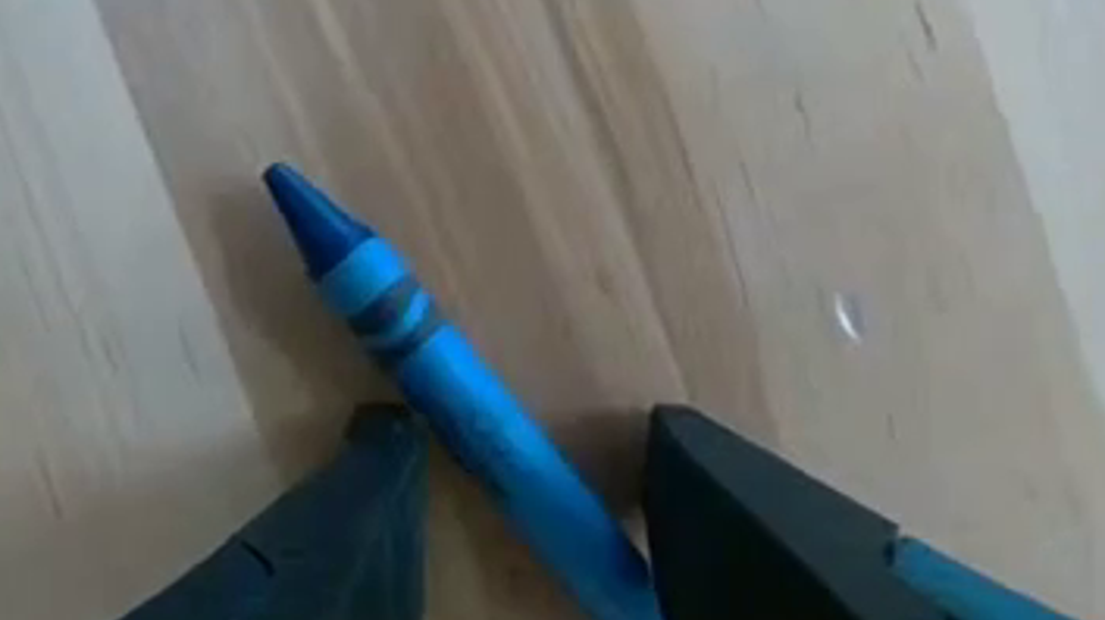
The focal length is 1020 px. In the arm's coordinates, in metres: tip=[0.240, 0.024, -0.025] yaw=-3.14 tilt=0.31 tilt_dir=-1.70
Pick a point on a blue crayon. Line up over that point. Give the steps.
Blue crayon: at (452, 389)
Spot straight below the gripper: (545, 447)
Offset right in the image ≈ -0.010 m
Offset up in the image ≈ 0.009 m
Image right, in the arm's axes = (cos(yaw), sin(yaw)) = (cos(-3.14), sin(-3.14)) = (-1.000, -0.002)
Image up, in the arm's axes = (-sin(yaw), cos(yaw)) = (0.002, -1.000)
Move = offset right * image right + offset up * image up = -0.010 * (-1.000, -0.002) + 0.009 * (0.002, -1.000) = (0.010, -0.009) m
New position = tip + move = (0.240, 0.024) + (0.010, -0.009) = (0.250, 0.015) m
Distance to move = sqrt(0.010^2 + (-0.009)^2) = 0.013 m
Lined up already (within 0.02 m)? 0.013 < 0.02, so yes
